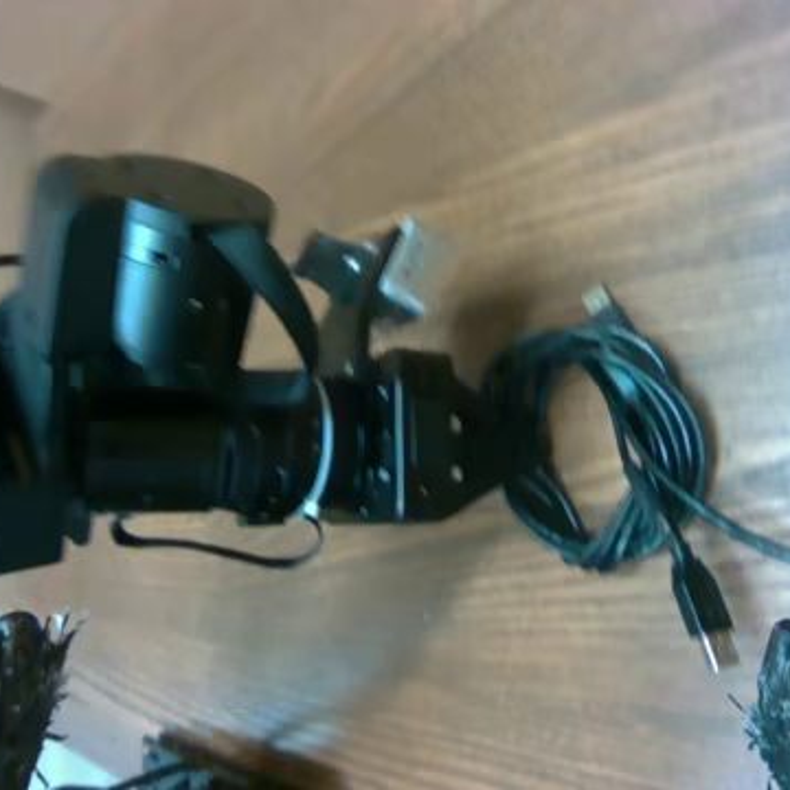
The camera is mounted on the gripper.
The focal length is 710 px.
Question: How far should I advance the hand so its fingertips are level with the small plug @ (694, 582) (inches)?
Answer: roughly 6.1 in

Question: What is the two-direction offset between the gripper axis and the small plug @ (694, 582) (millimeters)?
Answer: 110 mm to the right, 117 mm down

